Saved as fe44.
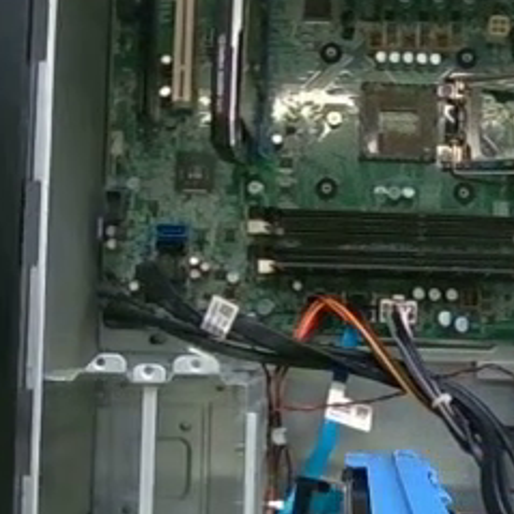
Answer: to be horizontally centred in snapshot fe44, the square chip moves left.
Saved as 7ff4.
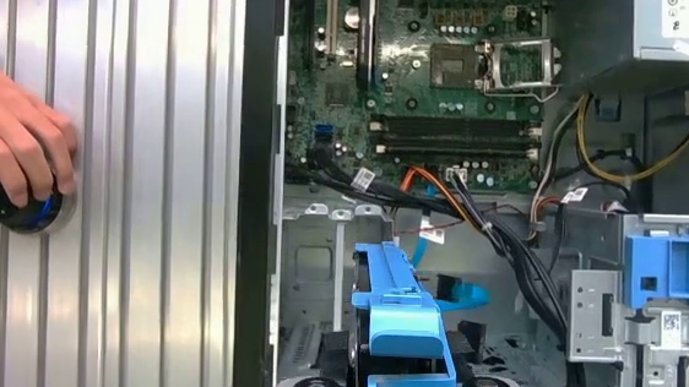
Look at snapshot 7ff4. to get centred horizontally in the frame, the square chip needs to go left.
